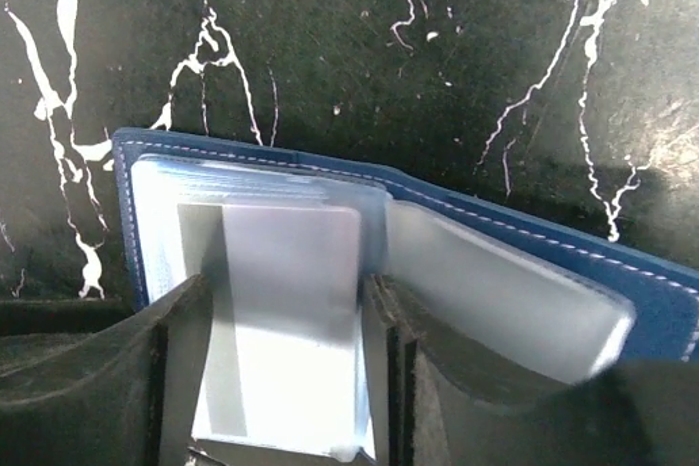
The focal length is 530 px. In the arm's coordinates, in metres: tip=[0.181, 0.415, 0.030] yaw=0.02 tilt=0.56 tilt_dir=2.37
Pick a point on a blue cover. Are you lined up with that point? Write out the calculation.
Blue cover: at (686, 308)
Spot straight below the gripper: (286, 284)
Error right in the image ≈ 0.096 m
Error up in the image ≈ 0.013 m, after correcting for the viewing angle (in raw pixels, the point is below the landing spot)
Image right, in the arm's axes = (cos(yaw), sin(yaw)) = (cos(0.02), sin(0.02)) = (1.000, 0.020)
Image up, in the arm's axes = (-sin(yaw), cos(yaw)) = (-0.020, 1.000)
Move = error right × image right + error up × image up = 0.096 × (1.000, 0.020) + 0.013 × (-0.020, 1.000) = (0.096, 0.015) m
New position = tip + move = (0.181, 0.415) + (0.096, 0.015) = (0.277, 0.430) m
Length of the move = √(0.096² + 0.015²) = 0.097 m
Lined up (within 0.02 m)? 0.097 ≥ 0.02, so no
